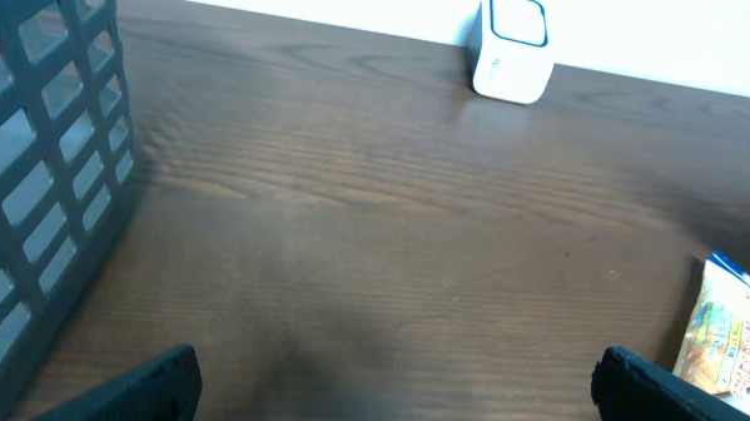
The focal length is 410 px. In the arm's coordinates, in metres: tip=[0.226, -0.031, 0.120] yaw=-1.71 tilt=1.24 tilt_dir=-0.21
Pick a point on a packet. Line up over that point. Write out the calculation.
Packet: pixel (735, 356)
Going straight down, the gripper lands: below the image
Offset right in the image ≈ 0.237 m
Offset up in the image ≈ 0.077 m
Image right, in the arm's axes = (cos(yaw), sin(yaw)) = (cos(-1.71), sin(-1.71)) = (-0.139, -0.990)
Image up, in the arm's axes = (-sin(yaw), cos(yaw)) = (0.990, -0.139)
Move = offset right × image right + offset up × image up = 0.237 × (-0.139, -0.990) + 0.077 × (0.990, -0.139) = (0.043, -0.245) m
Target = tip + move = (0.226, -0.031) + (0.043, -0.245) = (0.269, -0.276) m
Length of the move = √(0.043² + (-0.245)²) = 0.249 m
Lined up before moving (within 0.02 m)? 0.249 ≥ 0.02, so no
